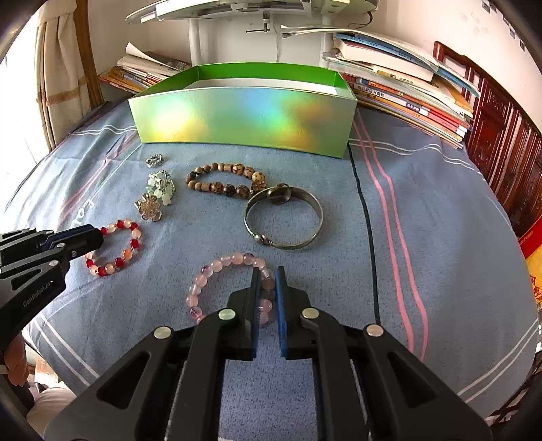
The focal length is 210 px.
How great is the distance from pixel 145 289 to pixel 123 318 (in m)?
0.028

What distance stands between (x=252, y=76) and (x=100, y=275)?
15.33 inches

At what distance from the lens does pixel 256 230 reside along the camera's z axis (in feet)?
0.516

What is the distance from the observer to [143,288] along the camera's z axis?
123mm

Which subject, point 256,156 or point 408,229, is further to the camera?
point 256,156

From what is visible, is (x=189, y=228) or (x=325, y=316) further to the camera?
(x=189, y=228)

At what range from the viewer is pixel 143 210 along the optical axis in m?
0.153

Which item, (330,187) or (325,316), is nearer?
(325,316)

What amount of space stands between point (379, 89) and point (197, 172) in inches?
13.63

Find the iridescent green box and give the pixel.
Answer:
(244, 119)

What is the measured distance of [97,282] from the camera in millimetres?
120

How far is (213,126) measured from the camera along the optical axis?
21.7cm

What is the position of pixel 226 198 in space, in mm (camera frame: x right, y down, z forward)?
(-36, -19, 178)

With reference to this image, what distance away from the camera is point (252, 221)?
6.41 inches

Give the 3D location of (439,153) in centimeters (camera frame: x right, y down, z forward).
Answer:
(26.2, -10.3, 22.5)

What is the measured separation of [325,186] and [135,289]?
183mm

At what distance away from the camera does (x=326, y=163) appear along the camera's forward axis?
0.702 feet

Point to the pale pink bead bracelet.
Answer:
(224, 282)

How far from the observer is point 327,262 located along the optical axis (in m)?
0.139
